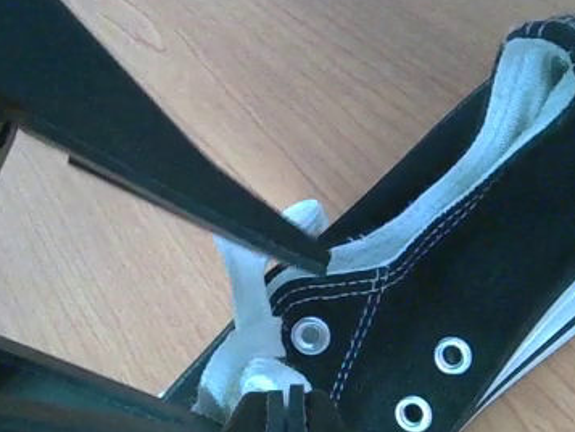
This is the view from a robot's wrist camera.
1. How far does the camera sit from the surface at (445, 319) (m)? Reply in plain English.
Relative to the camera, the surface at (445, 319) sits at a depth of 0.156 meters.
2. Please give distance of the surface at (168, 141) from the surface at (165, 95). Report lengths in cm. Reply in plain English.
The distance from the surface at (168, 141) to the surface at (165, 95) is 20.7 centimeters.
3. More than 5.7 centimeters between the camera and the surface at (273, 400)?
yes
